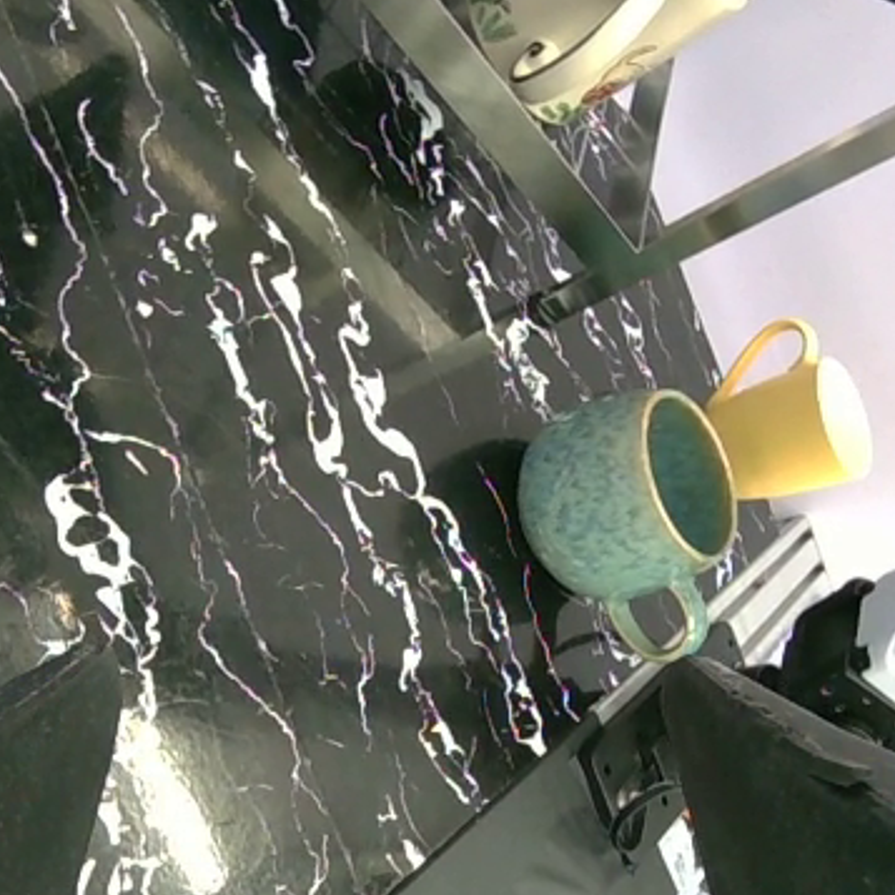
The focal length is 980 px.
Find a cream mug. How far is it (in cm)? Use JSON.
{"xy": [577, 16], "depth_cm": 48.2}
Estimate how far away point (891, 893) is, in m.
0.084
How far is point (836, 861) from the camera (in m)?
0.094
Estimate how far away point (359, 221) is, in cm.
49.1
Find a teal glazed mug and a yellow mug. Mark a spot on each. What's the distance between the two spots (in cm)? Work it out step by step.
Teal glazed mug: pixel (628, 490), depth: about 47.0 cm
Yellow mug: pixel (793, 429), depth: about 62.1 cm
Gap across the image: about 14.9 cm
Depth gap = 62.1 - 47.0 = 15.1 cm
Total distance = sqrt(gap across the image^2 + depth gap^2) = sqrt(14.9^2 + 15.1^2) = 21.2 cm
